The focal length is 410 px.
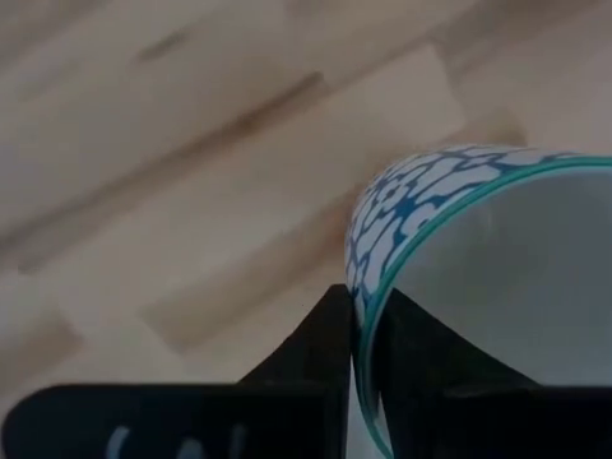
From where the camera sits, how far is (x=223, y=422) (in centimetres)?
3.5

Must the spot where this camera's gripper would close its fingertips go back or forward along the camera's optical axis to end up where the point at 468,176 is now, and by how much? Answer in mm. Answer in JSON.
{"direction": "back", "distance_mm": 18}

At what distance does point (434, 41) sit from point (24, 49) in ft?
0.539

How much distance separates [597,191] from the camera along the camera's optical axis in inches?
4.02

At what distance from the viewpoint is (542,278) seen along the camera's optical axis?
0.402 feet

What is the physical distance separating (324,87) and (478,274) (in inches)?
4.01

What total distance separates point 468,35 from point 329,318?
0.157m

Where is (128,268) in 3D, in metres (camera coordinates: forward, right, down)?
(0.192, -0.081, 0.018)

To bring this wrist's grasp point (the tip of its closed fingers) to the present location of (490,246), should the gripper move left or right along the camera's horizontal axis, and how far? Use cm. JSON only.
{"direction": "right", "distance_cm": 4.4}

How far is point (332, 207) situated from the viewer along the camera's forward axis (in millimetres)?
196

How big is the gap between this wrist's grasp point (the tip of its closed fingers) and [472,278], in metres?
0.045

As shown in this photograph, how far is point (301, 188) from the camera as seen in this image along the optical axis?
0.626 ft

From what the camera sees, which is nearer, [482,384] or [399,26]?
[482,384]

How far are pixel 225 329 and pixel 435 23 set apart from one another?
172 mm

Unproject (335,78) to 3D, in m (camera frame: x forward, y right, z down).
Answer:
(0.178, 0.013, -0.065)

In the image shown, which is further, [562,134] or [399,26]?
[562,134]

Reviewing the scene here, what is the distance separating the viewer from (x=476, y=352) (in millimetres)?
67

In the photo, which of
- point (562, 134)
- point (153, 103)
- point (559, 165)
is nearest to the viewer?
point (559, 165)

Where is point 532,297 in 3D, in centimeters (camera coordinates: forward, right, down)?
(12.4, 7.1, 2.1)

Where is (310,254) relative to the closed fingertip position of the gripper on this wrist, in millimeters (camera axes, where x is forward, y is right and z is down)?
(93, -13, -8)

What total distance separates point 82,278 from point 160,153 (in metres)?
0.068

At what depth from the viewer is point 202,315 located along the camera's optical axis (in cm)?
20.4

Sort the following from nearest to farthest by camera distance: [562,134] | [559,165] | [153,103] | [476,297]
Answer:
[559,165]
[476,297]
[153,103]
[562,134]

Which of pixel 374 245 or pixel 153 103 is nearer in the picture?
pixel 374 245

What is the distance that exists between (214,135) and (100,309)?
9.8cm

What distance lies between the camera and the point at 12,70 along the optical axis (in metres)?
0.163

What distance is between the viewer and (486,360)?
2.53 inches
